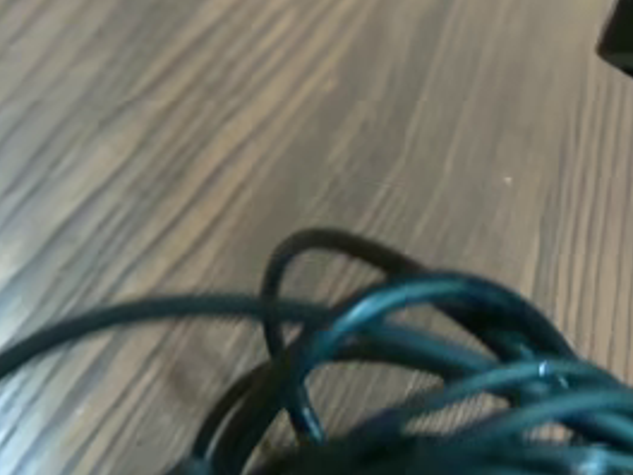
Roughly how far is point (75, 315) from point (73, 255) in the actual scene, in inches?

0.7 in

Is it the case that point (41, 173) lies farther from the camera than point (574, 322)? (yes/no)

no

Let me know the depth of point (75, 315). [inches]

8.8 in

Could you figure out which of point (73, 255) and point (627, 375) is farther away?

point (627, 375)

What distance is point (423, 53) from the camera at, in inches?

13.2 in

Could you work out the distance between point (41, 173) and point (574, 322), in inches?

8.3 in

